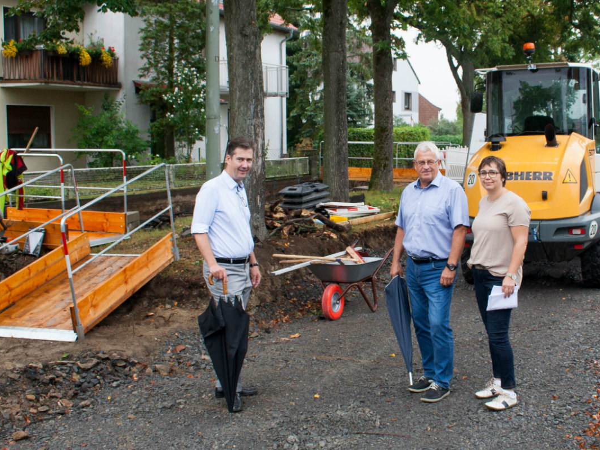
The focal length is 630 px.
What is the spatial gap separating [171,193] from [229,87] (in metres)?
6.84

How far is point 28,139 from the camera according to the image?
20.3 metres

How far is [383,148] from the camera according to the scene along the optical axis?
17.2 meters

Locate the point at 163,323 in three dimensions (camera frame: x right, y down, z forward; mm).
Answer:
(-1524, 1099, 6997)

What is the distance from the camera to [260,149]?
9.07 meters

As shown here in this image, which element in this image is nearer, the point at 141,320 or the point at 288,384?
the point at 288,384

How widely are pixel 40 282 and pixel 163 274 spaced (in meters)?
1.46

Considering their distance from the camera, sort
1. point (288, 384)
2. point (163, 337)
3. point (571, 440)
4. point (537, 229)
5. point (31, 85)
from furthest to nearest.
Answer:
point (31, 85) > point (537, 229) > point (163, 337) > point (288, 384) > point (571, 440)

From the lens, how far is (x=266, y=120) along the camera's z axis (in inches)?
1176

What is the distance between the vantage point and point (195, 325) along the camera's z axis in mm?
6951

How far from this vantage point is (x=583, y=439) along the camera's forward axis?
4.17 meters

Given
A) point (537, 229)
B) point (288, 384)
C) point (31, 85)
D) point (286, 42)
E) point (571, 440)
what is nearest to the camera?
point (571, 440)

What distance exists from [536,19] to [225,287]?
22301mm

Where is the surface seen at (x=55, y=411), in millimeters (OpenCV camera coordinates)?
(-1939, 1481, 4943)

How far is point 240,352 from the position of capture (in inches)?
187

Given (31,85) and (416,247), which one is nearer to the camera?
(416,247)

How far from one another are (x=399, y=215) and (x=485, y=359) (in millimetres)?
1761

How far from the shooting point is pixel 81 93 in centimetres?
2226

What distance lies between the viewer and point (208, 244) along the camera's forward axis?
4563 mm

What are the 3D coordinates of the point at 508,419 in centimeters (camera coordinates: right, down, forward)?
(149, 139, 452)

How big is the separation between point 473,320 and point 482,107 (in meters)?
3.65

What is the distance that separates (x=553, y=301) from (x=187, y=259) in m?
4.83

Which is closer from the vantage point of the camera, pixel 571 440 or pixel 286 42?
pixel 571 440
